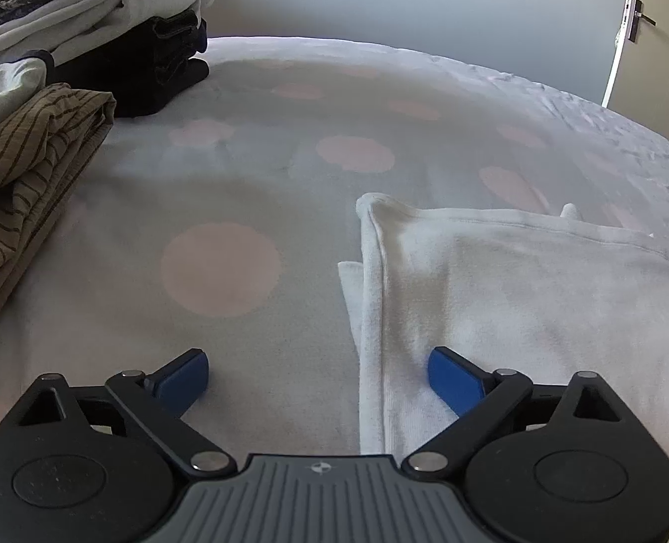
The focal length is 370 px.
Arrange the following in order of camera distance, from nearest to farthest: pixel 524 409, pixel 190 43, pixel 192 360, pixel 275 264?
pixel 524 409 → pixel 192 360 → pixel 275 264 → pixel 190 43

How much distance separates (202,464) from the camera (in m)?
0.059

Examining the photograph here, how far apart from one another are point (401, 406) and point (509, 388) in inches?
2.70

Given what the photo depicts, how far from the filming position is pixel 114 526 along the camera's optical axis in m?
0.038

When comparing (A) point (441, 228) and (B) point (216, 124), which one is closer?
(A) point (441, 228)

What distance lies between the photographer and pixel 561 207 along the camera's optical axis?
302 millimetres

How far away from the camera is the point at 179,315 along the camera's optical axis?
17.5 centimetres

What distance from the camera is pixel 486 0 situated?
136.8 cm

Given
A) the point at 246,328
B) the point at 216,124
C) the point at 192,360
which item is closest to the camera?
the point at 192,360

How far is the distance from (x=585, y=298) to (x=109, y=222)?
0.324 metres

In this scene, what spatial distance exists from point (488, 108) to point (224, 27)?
1.719 metres

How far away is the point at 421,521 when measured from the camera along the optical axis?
46 mm

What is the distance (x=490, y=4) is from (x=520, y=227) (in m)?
1.836

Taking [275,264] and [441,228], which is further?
[441,228]

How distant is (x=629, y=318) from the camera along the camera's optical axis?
0.637 ft

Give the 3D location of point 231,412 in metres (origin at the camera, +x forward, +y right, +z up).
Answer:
(0.142, -0.042, -0.059)

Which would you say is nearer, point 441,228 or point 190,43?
point 441,228

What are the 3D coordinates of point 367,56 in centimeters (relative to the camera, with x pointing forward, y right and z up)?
(74.7, 7.9, 49.2)

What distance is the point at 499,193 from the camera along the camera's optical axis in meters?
0.302

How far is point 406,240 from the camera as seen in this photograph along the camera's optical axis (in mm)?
217

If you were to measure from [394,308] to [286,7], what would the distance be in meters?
1.925

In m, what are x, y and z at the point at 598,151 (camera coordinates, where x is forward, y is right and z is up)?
(0.487, 0.448, 0.199)

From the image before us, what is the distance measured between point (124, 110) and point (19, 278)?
0.284 metres
